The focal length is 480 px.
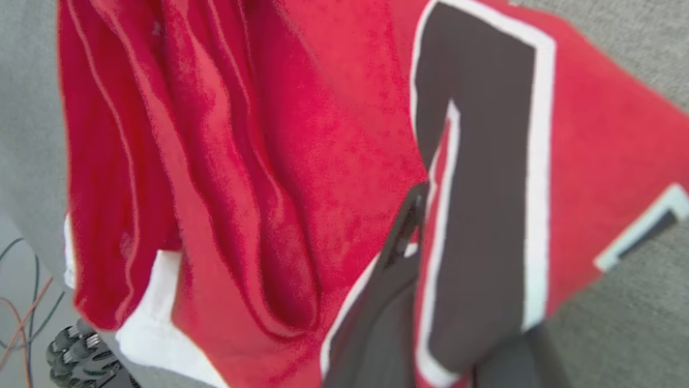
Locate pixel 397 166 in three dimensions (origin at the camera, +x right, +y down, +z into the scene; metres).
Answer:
(0.015, -0.008, 0.133)

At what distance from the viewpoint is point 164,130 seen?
0.445ft

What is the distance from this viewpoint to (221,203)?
0.14m

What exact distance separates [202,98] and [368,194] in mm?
52

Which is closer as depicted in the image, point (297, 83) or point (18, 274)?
point (297, 83)

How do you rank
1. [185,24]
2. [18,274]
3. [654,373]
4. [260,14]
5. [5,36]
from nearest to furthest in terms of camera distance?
[654,373], [185,24], [260,14], [5,36], [18,274]

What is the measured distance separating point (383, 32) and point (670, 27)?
73 millimetres

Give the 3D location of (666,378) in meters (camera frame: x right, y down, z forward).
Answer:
(0.076, 0.045, 0.105)

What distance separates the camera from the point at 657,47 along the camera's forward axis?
0.10 m

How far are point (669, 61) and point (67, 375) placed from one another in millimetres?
679

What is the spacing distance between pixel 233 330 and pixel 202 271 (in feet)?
0.06

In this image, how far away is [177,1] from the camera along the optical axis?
0.13 meters

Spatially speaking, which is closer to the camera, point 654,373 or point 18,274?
point 654,373

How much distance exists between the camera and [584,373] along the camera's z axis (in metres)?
0.12

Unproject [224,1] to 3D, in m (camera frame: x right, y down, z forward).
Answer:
(-0.033, -0.053, 0.134)

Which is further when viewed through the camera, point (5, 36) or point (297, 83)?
point (5, 36)

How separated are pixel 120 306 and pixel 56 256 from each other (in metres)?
0.16

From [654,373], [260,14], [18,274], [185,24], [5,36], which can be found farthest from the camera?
[18,274]

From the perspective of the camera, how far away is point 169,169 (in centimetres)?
13.9

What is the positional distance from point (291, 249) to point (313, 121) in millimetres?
39

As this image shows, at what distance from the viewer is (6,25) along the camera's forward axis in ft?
1.08

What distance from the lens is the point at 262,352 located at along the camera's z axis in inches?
5.86

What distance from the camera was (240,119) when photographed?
137mm
